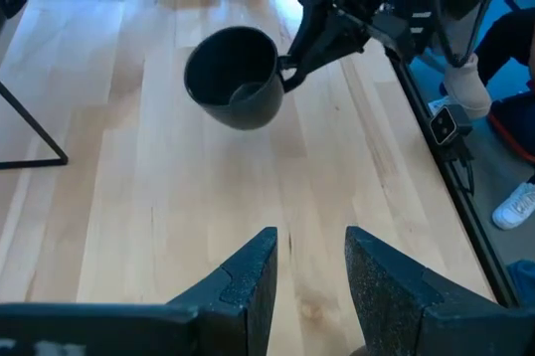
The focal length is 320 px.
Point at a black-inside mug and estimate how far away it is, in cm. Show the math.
Pixel: (234, 80)
Opposite edges: (203, 40), (276, 113)
Span in the image = √((276 - 203)² + (113 - 40)²) = 103 px
Real span ≈ 11.9 cm
Distance from the camera = focal length × real span / span in the image = 320 × 11.9 / 103 = 37.0 cm
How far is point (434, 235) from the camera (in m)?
0.412
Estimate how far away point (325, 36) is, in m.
0.343
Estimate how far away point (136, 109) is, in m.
0.481
